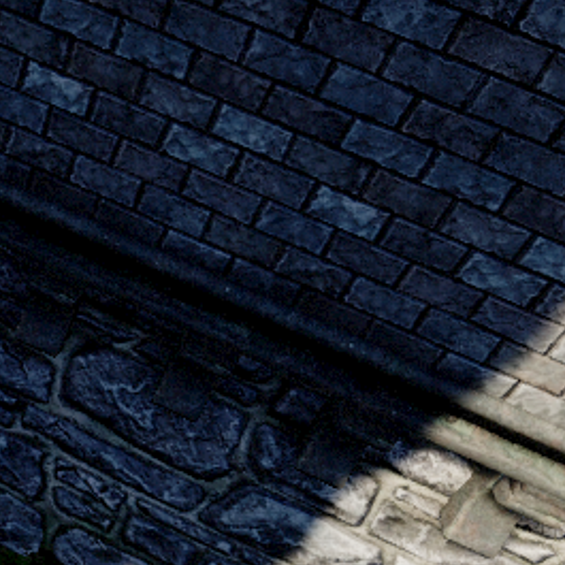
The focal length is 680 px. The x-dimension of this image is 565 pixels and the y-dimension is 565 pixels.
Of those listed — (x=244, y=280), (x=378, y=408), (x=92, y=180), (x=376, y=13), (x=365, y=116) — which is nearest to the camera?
(x=376, y=13)

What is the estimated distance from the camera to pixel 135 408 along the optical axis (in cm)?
492

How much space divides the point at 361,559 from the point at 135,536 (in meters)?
1.69

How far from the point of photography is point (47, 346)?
4.40 meters

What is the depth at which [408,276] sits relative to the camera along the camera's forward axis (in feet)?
11.5

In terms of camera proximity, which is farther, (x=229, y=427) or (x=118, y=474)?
(x=118, y=474)

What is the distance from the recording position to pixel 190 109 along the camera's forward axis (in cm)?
308

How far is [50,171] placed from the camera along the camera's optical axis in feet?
10.9

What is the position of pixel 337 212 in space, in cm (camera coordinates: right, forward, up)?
(24, 334, 35)

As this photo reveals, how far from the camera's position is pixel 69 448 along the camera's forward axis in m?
5.23

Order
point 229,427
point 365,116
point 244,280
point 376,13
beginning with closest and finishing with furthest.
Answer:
point 376,13
point 365,116
point 244,280
point 229,427

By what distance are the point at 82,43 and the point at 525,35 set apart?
1861 millimetres

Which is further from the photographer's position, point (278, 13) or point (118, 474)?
point (118, 474)

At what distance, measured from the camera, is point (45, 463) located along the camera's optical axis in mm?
5353

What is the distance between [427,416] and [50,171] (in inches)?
95.4

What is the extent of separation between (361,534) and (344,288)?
2437 millimetres

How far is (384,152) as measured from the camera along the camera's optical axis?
10.3 ft

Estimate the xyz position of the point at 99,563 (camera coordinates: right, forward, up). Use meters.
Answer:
(-1.56, 5.95, -2.27)

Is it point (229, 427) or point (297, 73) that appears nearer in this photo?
point (297, 73)

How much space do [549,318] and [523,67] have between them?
49.0 inches

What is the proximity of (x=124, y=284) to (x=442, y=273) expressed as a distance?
1634 mm

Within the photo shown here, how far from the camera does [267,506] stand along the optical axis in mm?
5315

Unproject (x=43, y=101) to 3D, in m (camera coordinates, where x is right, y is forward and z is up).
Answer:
(-1.16, 3.09, 0.88)
